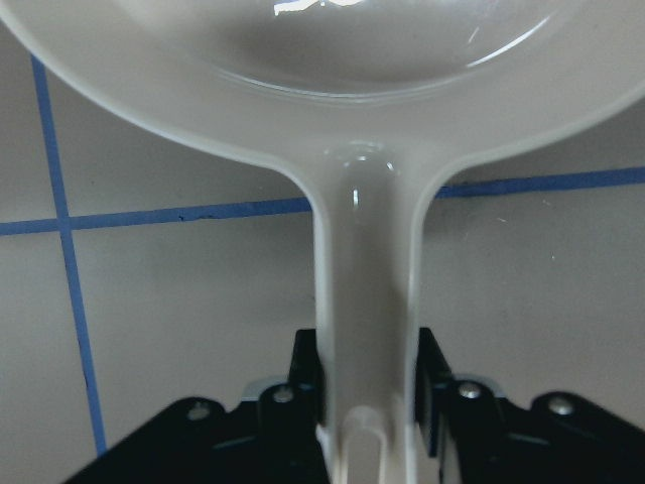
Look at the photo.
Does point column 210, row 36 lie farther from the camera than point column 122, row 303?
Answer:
No
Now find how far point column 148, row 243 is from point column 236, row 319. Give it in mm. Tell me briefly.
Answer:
That's roughly 85 millimetres.
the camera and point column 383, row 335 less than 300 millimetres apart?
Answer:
Yes
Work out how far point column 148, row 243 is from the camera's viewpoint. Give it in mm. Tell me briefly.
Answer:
Its depth is about 347 millimetres.
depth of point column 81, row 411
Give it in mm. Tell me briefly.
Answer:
I'd say 377 millimetres.
